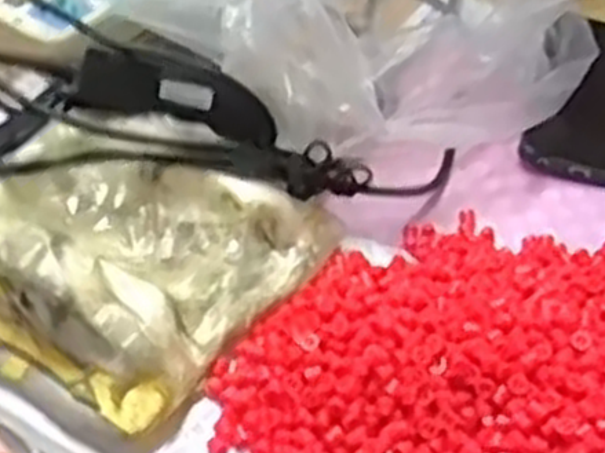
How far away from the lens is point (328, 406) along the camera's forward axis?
535mm

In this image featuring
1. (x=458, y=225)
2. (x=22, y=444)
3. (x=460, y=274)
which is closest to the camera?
(x=22, y=444)

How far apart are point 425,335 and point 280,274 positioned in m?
0.091

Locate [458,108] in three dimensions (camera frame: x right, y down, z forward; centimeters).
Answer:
(9.8, -7.5, 70.2)

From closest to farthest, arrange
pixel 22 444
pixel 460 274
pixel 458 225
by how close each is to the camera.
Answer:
pixel 22 444
pixel 460 274
pixel 458 225

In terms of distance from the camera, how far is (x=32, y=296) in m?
0.524

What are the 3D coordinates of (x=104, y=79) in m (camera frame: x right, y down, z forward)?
(-0.115, -0.085, 0.635)

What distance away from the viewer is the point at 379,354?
0.545 m

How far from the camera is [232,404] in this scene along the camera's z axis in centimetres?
53.7

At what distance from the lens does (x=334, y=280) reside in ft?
1.964

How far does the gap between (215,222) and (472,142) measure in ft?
0.628

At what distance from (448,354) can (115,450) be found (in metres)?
0.167

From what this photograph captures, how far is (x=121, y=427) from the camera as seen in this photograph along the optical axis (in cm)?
50.8

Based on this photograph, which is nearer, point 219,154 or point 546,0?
point 219,154

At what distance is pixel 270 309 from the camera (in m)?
0.579

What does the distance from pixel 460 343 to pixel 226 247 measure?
13.7 centimetres

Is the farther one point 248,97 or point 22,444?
point 248,97

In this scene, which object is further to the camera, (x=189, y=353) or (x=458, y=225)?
(x=458, y=225)

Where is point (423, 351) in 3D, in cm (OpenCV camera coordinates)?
(6.0, 6.2, 54.5)

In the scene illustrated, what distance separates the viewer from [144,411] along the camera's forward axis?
516 millimetres

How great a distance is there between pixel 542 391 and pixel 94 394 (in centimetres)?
21.3

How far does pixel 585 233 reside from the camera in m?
0.679

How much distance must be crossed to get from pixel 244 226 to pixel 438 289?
10.9cm
